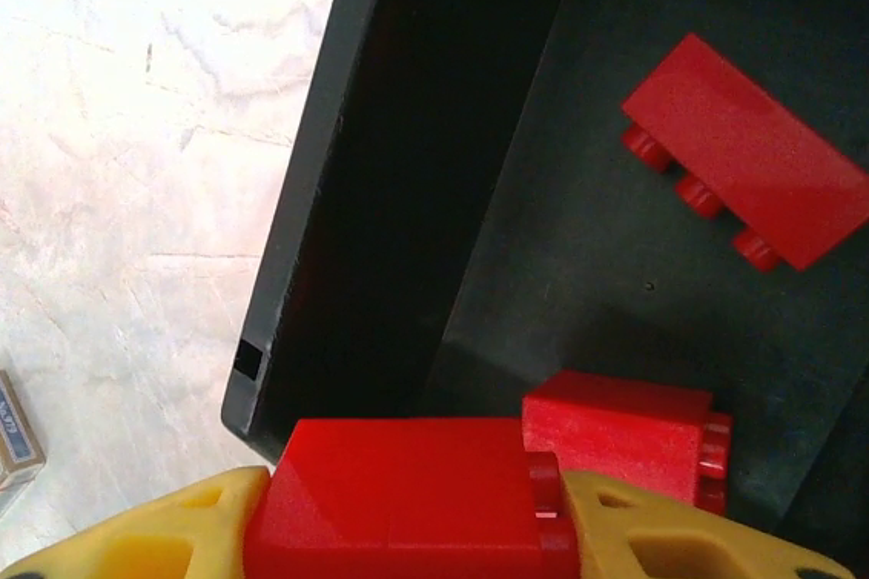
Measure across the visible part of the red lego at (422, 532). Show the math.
Physical size ≈ 3.9 cm
Opposite edges: (246, 532), (573, 532)
Size in the image = 573 - 246 = 327 px
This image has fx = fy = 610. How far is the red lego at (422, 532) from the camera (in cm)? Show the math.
Depth = focal length · physical size / size in the image = 610 · 3.9 / 327 = 7.3 cm
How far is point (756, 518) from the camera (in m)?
0.145
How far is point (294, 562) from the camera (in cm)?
6.8
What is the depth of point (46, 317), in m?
0.301
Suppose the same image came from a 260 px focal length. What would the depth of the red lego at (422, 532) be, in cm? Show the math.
Depth = focal length · physical size / size in the image = 260 · 3.9 / 327 = 3.1 cm
